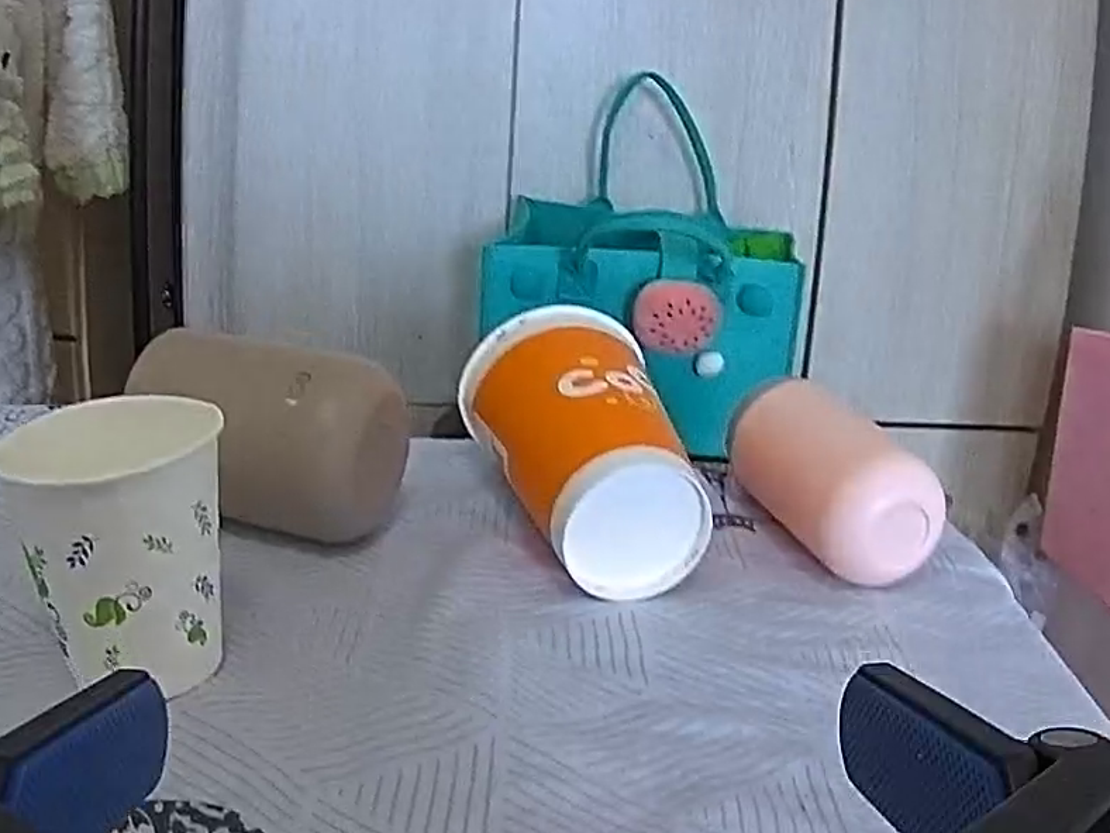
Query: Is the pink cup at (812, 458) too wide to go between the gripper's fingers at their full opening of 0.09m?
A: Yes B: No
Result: B
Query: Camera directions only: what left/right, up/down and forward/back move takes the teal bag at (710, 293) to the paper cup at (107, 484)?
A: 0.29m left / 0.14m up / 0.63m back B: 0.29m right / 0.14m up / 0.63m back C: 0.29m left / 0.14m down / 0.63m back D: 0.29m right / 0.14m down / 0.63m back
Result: C
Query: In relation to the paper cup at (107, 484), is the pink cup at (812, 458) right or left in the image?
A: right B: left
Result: A
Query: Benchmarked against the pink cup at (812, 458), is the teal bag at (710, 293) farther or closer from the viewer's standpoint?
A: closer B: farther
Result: B
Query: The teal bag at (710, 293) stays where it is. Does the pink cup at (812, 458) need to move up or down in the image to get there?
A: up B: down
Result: A
